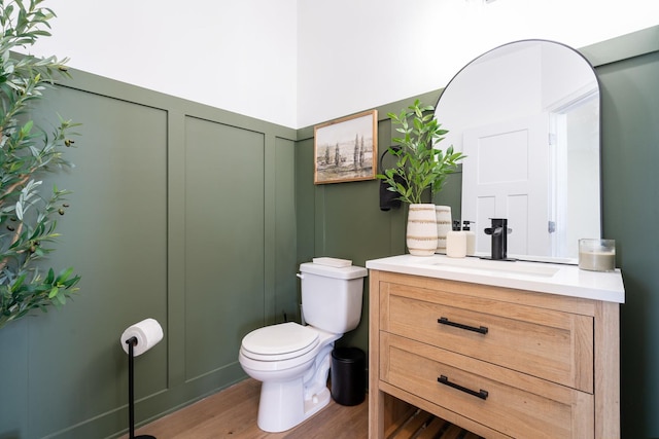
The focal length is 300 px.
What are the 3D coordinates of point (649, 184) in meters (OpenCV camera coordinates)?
(1.17, -0.13, 1.11)

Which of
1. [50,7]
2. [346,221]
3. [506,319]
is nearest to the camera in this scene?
[506,319]

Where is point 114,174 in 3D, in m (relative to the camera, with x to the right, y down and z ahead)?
(-1.09, -0.23, 1.54)

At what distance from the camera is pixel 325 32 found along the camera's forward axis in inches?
86.5

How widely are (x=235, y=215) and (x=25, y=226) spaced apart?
99 centimetres

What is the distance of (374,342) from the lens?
1334mm

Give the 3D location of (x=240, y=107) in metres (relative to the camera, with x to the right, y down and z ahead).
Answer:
(-0.60, -0.76, 2.05)

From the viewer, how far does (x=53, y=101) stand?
136 cm

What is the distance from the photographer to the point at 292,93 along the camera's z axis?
2398 mm

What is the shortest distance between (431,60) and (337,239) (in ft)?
4.03

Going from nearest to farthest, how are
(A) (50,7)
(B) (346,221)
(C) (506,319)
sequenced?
1. (C) (506,319)
2. (A) (50,7)
3. (B) (346,221)

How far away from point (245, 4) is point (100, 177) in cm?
149

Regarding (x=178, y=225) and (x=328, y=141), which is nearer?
(x=178, y=225)

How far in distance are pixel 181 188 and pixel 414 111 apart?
140 cm

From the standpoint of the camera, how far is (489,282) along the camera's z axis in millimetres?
1013

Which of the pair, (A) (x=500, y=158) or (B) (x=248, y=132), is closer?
(A) (x=500, y=158)

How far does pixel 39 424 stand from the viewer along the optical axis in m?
1.33

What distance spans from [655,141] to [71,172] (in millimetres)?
2412

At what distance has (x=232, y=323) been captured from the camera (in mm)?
1998

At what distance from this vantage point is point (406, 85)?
1.78m

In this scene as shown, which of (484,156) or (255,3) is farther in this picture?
(255,3)

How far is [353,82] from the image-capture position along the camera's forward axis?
2043 millimetres

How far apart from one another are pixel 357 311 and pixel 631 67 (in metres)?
1.69
